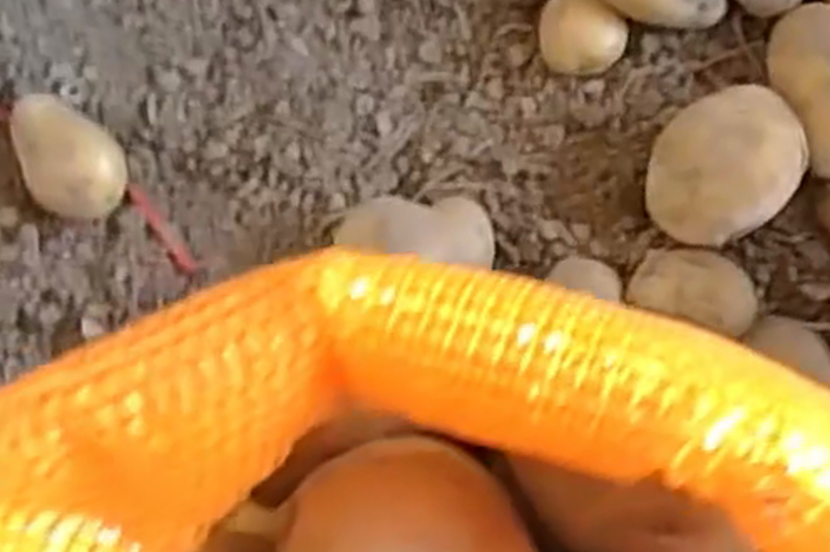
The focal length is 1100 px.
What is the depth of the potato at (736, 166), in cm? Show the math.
Opposite edges: (647, 164), (808, 164)
True size ≈ 6.9 cm
Apparent size = 808 − 647 = 161 px
Depth = focal length × true size ÷ apparent size = 1100 × 6.9 ÷ 161 = 47.1 cm
